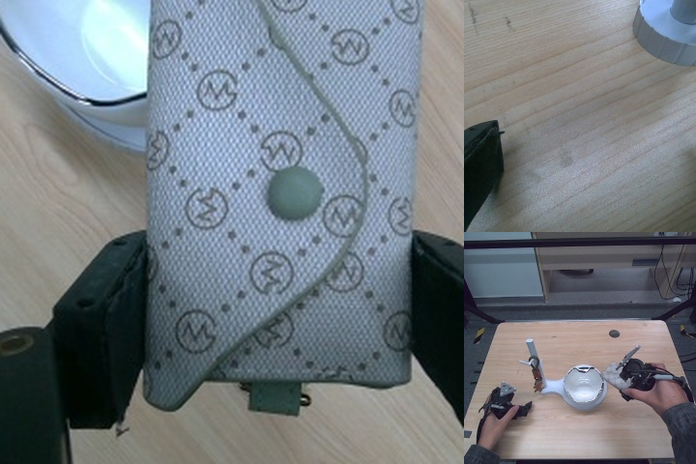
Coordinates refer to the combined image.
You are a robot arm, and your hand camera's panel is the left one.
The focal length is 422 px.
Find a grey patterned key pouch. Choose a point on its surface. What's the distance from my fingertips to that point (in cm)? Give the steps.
Where the fingertips would meet: at (275, 256), depth ~ 11.2 cm
Grey patterned key pouch: at (279, 194), depth ~ 8.2 cm
Forward = object depth - fingertip depth = 8.2 - 11.2 = -3.0 cm
Right of the fingertips ~ -0.2 cm
Down from the fingertips ~ -1.4 cm
Total distance = sqrt(forward**2 + right**2 + down**2) = sqrt((-3.0)**2 + (-0.2)**2 + (-1.4)**2) = 3.3 cm
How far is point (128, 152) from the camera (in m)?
0.244
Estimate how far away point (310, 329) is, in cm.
8.4
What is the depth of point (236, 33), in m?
0.083
